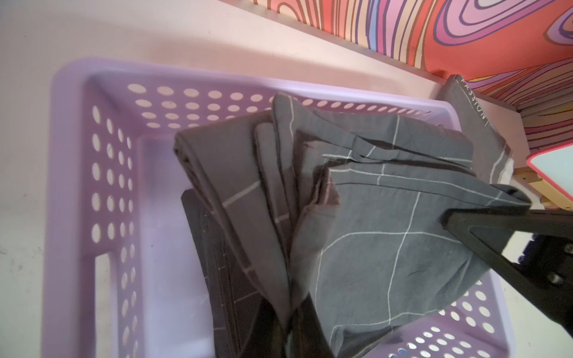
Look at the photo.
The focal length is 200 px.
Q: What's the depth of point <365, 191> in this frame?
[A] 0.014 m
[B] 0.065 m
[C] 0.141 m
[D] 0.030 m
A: C
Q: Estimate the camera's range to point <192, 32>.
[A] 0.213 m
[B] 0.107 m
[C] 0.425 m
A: A
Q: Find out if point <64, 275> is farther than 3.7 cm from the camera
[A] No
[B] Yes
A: B
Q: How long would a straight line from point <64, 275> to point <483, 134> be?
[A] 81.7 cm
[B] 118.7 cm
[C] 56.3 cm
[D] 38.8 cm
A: C
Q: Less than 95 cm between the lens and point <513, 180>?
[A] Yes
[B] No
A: A
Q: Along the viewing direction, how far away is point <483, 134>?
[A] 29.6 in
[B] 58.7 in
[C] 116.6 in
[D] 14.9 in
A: D
